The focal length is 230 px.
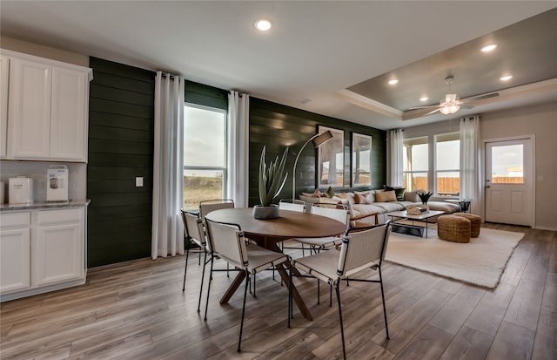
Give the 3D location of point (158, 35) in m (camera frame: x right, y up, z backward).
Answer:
(-1.26, 1.52, -2.47)

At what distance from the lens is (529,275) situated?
8.84 feet

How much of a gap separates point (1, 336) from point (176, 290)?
118 centimetres

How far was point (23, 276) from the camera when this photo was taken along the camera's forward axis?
217 cm

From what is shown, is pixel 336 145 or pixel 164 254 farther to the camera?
pixel 336 145

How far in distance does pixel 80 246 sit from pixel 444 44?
4435 millimetres

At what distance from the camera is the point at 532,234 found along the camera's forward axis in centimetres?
458

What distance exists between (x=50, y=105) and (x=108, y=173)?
91 cm

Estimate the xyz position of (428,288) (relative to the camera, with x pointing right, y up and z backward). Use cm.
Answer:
(154, -112, -241)

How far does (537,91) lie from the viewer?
438 cm

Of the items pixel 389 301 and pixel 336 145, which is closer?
pixel 389 301

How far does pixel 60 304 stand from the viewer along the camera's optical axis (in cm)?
211

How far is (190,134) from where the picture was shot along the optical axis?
3.70 meters

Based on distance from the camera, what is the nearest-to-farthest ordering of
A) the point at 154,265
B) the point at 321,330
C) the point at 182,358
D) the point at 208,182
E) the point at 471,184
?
the point at 182,358 → the point at 321,330 → the point at 154,265 → the point at 208,182 → the point at 471,184

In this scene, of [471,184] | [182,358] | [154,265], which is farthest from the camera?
[471,184]

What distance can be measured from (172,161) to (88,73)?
134 cm

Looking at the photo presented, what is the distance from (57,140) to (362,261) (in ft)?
10.3

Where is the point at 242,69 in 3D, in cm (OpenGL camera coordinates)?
(-50, 152, -324)

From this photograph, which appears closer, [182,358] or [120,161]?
[182,358]

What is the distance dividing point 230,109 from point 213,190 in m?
1.39

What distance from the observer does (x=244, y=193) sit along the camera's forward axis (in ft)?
13.4

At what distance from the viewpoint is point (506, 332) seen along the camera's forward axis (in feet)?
5.67

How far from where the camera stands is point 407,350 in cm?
155
